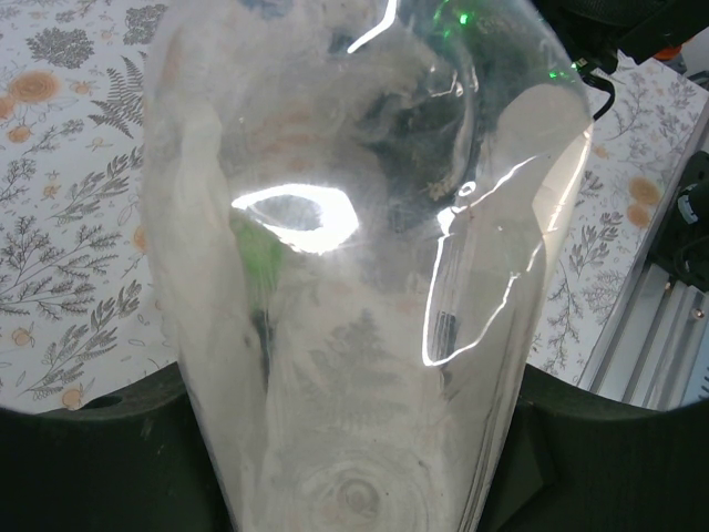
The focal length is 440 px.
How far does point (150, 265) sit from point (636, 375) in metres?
0.448

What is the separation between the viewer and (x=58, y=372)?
1.039ft

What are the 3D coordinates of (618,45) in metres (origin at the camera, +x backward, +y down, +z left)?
(-0.230, -0.118, -0.144)

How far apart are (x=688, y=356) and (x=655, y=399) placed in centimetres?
6.7

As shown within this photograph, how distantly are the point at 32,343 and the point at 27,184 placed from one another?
0.145 metres

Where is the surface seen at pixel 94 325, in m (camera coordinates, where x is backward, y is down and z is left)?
(-0.335, 0.045, 0.199)

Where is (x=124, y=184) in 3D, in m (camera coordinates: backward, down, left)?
(-0.390, -0.075, 0.204)

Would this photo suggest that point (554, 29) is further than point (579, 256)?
No

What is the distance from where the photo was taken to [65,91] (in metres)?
0.421

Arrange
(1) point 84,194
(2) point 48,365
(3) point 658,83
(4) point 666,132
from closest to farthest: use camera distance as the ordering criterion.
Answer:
(2) point 48,365 < (1) point 84,194 < (4) point 666,132 < (3) point 658,83

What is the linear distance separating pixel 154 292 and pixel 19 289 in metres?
0.100

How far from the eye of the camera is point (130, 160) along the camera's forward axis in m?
0.402

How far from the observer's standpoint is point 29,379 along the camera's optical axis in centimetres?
31.2

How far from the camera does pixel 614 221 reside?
476 millimetres

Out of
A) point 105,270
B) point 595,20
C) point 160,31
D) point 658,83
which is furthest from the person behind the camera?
point 658,83

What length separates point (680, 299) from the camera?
1.468ft

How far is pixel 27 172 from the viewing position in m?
0.378

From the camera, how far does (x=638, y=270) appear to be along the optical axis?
45.4cm

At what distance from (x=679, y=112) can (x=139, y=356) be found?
71.1 cm

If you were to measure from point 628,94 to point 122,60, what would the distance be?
0.626 m

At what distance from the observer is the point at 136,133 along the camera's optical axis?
415 millimetres

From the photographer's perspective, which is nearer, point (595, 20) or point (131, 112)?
point (595, 20)

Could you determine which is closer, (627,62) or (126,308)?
(126,308)
